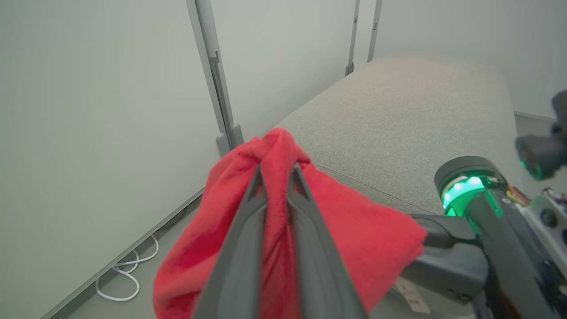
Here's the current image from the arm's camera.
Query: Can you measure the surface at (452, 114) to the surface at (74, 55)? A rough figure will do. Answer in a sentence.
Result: A string stretched from the surface at (452, 114) to the surface at (74, 55) would measure 84 cm.
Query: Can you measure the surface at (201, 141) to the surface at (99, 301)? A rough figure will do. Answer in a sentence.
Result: A string stretched from the surface at (201, 141) to the surface at (99, 301) would measure 53 cm.
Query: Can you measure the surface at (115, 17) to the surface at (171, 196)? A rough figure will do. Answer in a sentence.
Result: A string stretched from the surface at (115, 17) to the surface at (171, 196) would measure 50 cm.
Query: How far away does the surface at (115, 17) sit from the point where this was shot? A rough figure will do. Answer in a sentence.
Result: Along the camera's viewing axis, the surface at (115, 17) is 44 cm out.
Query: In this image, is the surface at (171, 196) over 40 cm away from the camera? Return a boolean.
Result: True
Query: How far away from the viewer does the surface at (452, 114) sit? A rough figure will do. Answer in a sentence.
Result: The range from the camera to the surface at (452, 114) is 52 cm.
